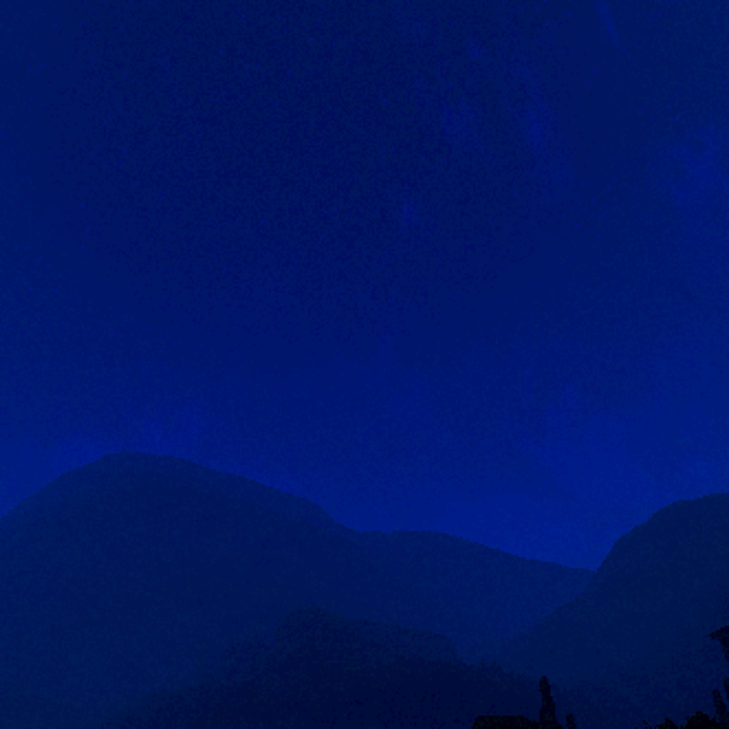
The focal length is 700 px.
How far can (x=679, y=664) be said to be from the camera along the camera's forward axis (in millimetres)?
59995

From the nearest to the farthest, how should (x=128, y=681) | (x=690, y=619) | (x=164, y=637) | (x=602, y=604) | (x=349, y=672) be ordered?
(x=349, y=672) → (x=690, y=619) → (x=602, y=604) → (x=128, y=681) → (x=164, y=637)

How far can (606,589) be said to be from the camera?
7424cm

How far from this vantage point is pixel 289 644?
61.4 meters

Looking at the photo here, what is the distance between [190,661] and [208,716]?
2779 cm

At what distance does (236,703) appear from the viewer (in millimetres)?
54821

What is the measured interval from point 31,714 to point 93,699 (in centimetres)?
1176

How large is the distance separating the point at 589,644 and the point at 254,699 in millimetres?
31969

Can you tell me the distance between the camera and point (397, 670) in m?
55.1

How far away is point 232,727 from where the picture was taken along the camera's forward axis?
2076 inches

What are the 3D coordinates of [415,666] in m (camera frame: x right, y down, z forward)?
(3.46, 21.57, 55.70)

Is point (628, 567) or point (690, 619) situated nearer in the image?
point (690, 619)

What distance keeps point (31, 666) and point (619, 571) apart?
63.7 metres

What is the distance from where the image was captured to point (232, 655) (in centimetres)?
6927

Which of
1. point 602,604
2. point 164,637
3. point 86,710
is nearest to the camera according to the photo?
point 86,710

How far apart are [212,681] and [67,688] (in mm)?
22973

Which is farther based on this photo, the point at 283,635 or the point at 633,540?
the point at 633,540

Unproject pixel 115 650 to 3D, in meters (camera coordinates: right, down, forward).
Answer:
(-28.28, 31.30, 83.07)

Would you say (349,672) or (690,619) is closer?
(349,672)

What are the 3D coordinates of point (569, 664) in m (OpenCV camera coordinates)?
(18.17, 26.26, 69.07)

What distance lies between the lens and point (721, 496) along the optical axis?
77006 millimetres

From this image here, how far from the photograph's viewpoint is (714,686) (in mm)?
56044

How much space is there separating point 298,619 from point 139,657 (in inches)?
1075
